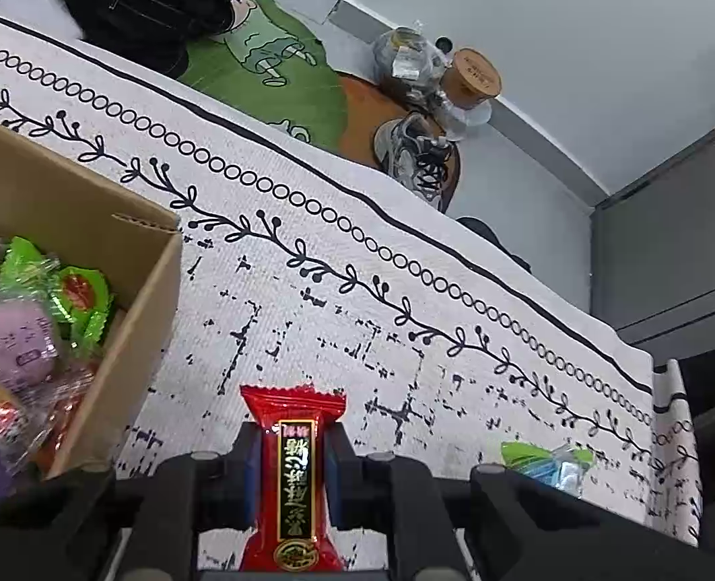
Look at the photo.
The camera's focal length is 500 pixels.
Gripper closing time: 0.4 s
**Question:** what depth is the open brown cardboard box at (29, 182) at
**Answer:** That's 15.9 cm.

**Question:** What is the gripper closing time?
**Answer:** 0.4 s

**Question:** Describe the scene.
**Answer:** A black gripper is at a packaged item above a white cloth with black leafy and circular patterns. An open cardboard box of wrapped items sits on the left, and another small wrapper lies on the cloth to the right. Beyond the cloth, a shoe and some other things are on the floor near a wall.

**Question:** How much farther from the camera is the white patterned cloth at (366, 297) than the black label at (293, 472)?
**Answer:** The gap is 16.4 cm.

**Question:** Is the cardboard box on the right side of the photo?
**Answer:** No, the cardboard box is on the left side.

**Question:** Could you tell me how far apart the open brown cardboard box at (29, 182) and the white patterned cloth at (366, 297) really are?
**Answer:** It comes to 18.9 cm.

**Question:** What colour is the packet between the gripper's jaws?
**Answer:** The packet between the jaws is red.

